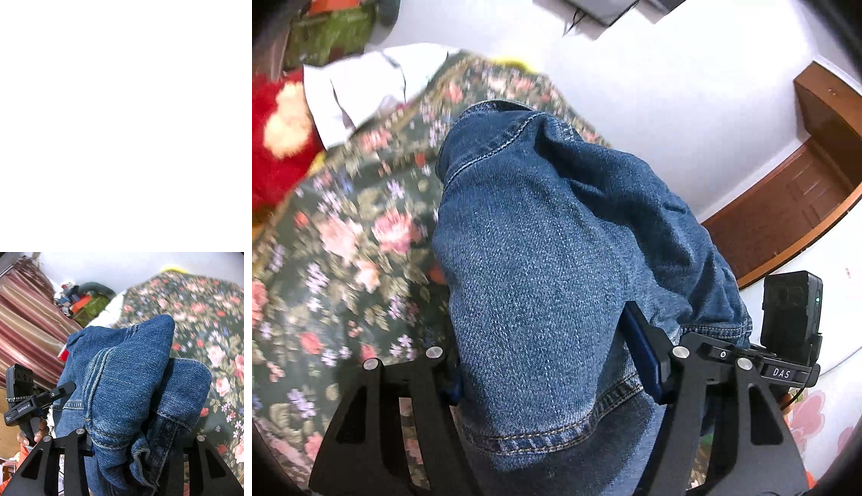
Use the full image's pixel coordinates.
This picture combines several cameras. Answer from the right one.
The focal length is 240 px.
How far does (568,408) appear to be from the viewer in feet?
0.261

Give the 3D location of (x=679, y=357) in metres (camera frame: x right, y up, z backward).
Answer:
(0.044, -0.041, -0.070)

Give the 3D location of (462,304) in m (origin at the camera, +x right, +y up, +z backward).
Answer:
(-0.040, -0.024, -0.088)

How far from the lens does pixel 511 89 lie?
492mm

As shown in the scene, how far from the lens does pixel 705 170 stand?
171.2cm

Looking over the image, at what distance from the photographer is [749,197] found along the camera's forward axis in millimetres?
1643

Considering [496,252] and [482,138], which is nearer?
[496,252]

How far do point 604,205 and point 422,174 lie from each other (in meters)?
0.278

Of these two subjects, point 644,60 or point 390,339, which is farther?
point 644,60

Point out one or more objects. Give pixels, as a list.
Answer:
- white cloth [366,88]
- wooden door [805,198]
- dark floral cover [329,248]

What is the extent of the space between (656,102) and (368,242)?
1.654m

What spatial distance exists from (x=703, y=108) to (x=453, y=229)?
184.6 cm

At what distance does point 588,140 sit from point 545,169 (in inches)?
23.64

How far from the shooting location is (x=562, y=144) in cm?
12.8

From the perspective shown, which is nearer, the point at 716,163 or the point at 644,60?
the point at 644,60

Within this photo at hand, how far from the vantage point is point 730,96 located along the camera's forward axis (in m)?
1.093

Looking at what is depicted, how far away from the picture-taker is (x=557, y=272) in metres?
0.101

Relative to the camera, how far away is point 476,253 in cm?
9.9
